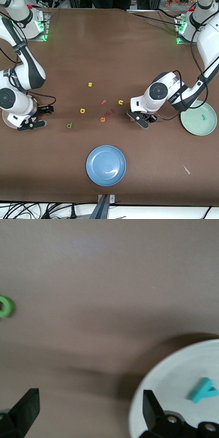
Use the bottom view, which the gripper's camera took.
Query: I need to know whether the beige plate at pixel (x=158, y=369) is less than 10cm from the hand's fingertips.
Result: yes
